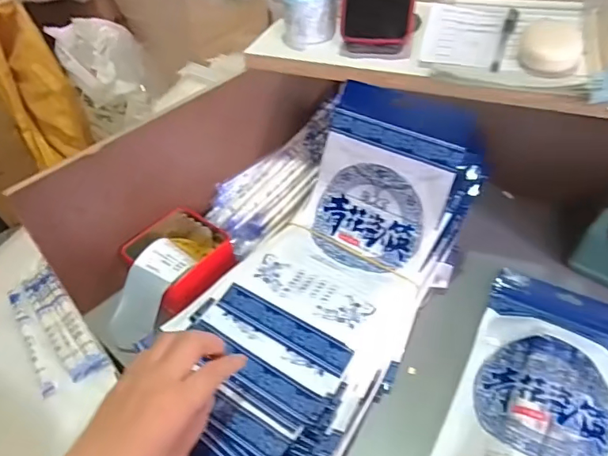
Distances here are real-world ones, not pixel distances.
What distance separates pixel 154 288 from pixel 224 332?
9.3 centimetres

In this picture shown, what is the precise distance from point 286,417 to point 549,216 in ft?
1.466

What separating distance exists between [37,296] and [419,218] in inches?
25.30

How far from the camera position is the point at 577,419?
0.418 m

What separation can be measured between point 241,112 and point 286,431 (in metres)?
0.363

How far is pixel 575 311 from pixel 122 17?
58.77 inches

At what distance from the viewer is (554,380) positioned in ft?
1.451

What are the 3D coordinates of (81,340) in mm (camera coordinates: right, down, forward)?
(-334, 168, 748)

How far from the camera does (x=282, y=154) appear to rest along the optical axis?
650 millimetres

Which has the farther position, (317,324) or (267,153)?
(267,153)

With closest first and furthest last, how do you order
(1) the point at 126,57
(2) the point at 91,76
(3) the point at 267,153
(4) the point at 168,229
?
(4) the point at 168,229 < (3) the point at 267,153 < (2) the point at 91,76 < (1) the point at 126,57

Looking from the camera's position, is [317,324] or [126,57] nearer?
[317,324]

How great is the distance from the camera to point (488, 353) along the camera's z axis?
482 millimetres

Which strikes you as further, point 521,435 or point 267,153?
point 267,153

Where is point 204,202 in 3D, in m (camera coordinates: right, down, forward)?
(-0.125, -0.032, 0.622)

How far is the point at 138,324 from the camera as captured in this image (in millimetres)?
521

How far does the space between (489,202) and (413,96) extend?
0.226 metres

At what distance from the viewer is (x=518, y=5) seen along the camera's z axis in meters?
0.610

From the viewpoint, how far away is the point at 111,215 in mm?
536

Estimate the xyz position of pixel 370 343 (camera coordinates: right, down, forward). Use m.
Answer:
(0.061, 0.107, 0.458)

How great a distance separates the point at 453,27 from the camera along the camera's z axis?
0.572 metres

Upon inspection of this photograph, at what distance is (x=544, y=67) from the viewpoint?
1.611 ft

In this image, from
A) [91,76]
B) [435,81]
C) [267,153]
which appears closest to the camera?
[435,81]
